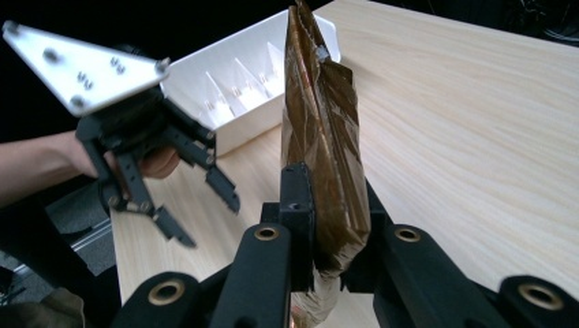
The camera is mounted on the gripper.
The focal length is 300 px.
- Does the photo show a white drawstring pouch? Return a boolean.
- false
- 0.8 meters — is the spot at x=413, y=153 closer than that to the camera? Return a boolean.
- true
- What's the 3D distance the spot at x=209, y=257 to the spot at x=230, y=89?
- about 0.286 meters
